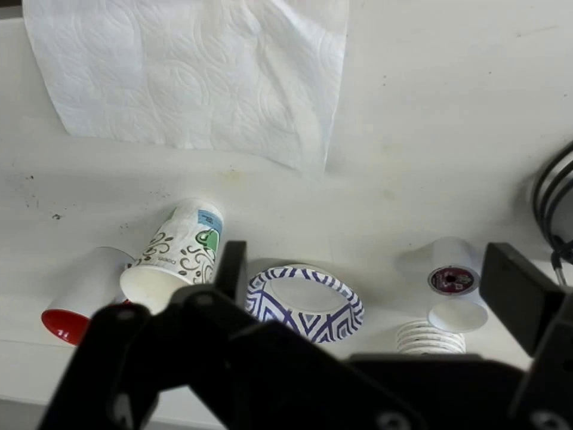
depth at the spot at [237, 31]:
35 centimeters.
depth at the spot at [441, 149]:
39 centimeters.
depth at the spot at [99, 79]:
41 centimeters.
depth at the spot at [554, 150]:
38 centimeters.
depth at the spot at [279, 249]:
53 centimeters.
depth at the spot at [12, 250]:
64 centimeters.
